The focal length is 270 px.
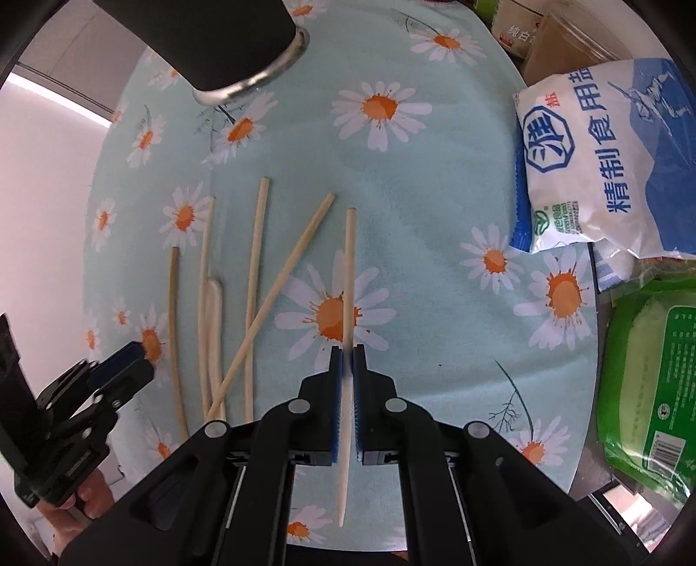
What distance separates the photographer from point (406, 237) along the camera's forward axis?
13.7 cm

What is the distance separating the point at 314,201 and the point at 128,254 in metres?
0.18

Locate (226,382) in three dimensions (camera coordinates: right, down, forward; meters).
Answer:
(-0.076, 0.060, 0.152)

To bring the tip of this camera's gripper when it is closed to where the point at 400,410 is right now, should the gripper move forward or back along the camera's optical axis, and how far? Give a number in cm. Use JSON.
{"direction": "back", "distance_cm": 5.2}

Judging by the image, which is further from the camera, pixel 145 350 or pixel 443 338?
pixel 145 350

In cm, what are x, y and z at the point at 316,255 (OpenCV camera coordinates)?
(-1.6, -1.8, 14.6)

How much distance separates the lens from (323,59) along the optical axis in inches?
5.92

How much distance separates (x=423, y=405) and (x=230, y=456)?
0.11 m

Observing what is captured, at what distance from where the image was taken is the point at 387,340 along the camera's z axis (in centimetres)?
13.7

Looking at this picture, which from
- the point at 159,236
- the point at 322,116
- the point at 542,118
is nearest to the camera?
the point at 542,118

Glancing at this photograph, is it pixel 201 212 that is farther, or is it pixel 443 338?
pixel 201 212

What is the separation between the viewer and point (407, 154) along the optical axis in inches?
5.41

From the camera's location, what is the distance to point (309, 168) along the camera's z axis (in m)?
0.15

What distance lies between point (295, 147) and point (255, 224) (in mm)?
56

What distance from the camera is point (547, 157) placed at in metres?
0.10

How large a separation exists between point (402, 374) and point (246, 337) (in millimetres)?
93

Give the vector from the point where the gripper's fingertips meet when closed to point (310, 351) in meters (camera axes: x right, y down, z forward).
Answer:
(-0.020, -0.001, 0.016)

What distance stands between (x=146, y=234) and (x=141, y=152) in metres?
0.10

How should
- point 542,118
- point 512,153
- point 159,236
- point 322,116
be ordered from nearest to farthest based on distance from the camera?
point 542,118, point 512,153, point 322,116, point 159,236

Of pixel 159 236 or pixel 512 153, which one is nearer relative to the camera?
pixel 512 153

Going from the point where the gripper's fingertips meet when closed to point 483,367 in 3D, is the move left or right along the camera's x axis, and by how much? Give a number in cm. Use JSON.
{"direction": "right", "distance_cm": 7.4}

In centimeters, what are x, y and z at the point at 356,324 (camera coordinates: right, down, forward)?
(0.5, 1.9, 14.1)

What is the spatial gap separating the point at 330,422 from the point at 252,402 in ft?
0.32

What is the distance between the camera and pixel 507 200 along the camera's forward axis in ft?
0.41

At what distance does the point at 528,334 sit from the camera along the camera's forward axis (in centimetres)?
12.2

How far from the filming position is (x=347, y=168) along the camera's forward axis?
0.14 metres

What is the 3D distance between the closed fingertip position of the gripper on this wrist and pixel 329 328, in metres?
0.02
